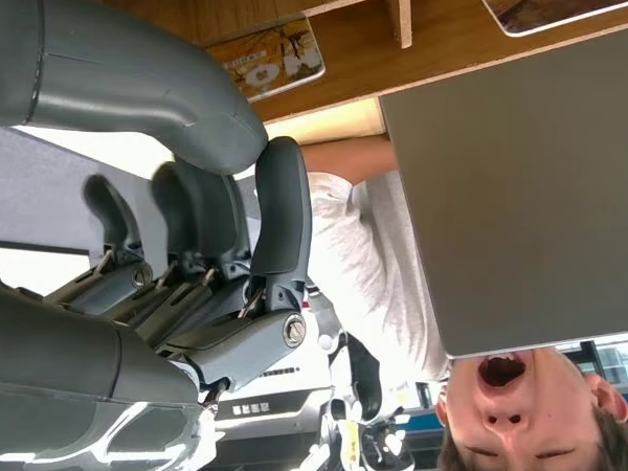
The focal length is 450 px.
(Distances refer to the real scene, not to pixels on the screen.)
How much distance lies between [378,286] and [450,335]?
1.066 feet

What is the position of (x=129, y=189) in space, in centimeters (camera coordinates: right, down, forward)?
(-61.6, -15.2, 144.4)

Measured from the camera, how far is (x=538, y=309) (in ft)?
0.797

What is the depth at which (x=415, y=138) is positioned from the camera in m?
0.306

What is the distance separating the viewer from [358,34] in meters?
0.169

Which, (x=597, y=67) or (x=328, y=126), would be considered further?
(x=328, y=126)

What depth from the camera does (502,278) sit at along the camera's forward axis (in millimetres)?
254

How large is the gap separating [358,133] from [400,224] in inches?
5.03

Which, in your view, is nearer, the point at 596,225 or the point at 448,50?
the point at 448,50

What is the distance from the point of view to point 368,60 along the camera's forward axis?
16.6cm

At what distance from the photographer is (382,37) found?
167 mm

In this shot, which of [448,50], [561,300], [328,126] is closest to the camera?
[448,50]

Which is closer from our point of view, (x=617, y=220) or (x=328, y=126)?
(x=617, y=220)

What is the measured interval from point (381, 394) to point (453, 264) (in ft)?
5.738

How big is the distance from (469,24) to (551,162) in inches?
5.55

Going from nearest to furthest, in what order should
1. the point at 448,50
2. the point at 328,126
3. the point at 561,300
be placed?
the point at 448,50 < the point at 561,300 < the point at 328,126

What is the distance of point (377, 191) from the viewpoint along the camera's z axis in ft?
1.996

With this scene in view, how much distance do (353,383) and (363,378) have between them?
0.049 m

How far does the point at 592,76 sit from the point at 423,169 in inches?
4.37

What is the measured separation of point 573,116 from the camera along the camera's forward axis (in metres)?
0.282

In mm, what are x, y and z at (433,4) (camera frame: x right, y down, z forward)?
(43, -83, 167)

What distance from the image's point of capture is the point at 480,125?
0.296 metres

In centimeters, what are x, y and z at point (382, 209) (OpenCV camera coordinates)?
(8.7, -3.3, 59.9)
